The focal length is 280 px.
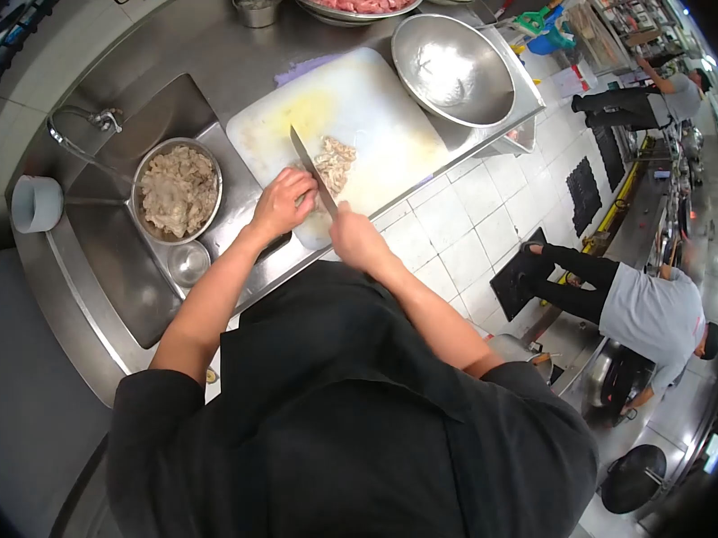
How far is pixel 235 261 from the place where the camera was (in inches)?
16.49

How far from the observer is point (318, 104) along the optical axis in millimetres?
500

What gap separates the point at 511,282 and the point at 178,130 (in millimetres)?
2060

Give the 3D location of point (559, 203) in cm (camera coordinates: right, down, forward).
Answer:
(159.8, -49.4, 171.5)

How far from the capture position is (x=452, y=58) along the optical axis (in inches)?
21.51

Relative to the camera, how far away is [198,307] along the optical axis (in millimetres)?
346

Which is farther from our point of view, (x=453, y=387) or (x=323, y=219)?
(x=323, y=219)

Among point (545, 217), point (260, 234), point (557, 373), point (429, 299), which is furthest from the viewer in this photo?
point (545, 217)

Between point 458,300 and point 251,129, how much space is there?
1.53 m

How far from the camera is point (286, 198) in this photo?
44.4 cm

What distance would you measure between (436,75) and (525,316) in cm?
190.7

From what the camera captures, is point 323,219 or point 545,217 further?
point 545,217

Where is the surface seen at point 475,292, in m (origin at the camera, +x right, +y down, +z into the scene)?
(0.752, 0.155, 1.670)

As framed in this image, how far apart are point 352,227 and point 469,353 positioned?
0.882 ft

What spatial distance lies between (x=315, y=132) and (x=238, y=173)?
0.45 meters

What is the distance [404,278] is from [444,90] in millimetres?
510

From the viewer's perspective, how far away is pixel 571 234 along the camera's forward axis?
1776 mm

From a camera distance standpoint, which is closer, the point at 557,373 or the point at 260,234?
the point at 260,234

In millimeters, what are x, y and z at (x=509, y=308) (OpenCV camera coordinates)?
(1093, 288, 1770)

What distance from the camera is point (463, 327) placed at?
0.40 metres

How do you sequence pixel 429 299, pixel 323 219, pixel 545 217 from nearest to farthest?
1. pixel 429 299
2. pixel 323 219
3. pixel 545 217

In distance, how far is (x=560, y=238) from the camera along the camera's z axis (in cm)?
171.1

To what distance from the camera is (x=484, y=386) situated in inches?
8.92
